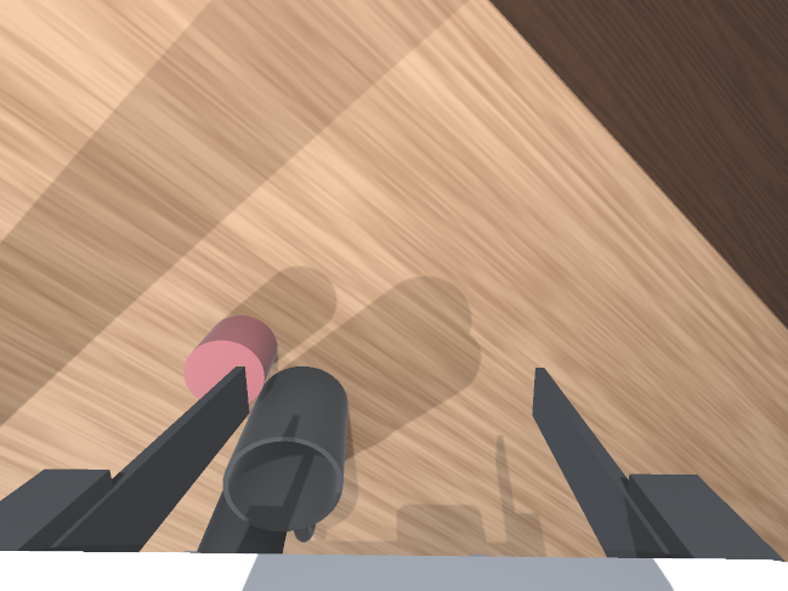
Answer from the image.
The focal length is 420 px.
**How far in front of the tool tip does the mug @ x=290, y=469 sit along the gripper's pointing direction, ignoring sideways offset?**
12.9 centimeters.

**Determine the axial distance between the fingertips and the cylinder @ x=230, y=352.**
10.7 centimeters.

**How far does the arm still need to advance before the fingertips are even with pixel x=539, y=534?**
20.1 centimeters.

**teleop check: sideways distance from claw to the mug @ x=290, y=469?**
Left 8.2 centimeters.

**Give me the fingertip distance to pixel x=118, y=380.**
25.9 centimeters.

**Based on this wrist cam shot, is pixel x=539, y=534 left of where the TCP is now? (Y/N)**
N.

